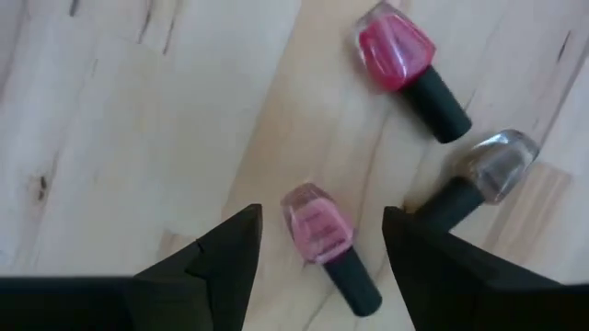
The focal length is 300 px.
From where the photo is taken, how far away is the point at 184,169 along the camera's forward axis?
0.433 feet

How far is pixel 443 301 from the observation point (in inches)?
2.73

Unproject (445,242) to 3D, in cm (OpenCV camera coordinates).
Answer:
(3.8, 1.9, 7.5)

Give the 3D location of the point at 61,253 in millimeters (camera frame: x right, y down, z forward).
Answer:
(-103, 38, 130)

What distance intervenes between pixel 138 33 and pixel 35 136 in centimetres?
6.1

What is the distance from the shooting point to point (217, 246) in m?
0.071

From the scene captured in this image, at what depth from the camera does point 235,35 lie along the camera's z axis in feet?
0.419

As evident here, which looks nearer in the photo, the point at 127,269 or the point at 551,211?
the point at 127,269

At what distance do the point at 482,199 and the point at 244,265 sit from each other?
0.365 feet

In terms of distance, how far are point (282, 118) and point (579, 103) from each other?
153 mm

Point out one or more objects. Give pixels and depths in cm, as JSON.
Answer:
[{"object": "pink nail polish bottle", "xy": [317, 229], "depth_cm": 12.9}, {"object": "red bottle", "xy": [397, 48], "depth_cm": 12.0}, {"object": "grey-brown bottle", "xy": [487, 165], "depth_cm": 13.3}]

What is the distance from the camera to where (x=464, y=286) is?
0.204 ft

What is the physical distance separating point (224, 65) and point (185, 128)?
32 mm

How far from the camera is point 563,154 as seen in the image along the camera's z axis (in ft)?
0.504

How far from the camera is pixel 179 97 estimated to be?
12.8 centimetres

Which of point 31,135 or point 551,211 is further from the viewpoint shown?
point 551,211

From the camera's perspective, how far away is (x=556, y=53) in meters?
0.147
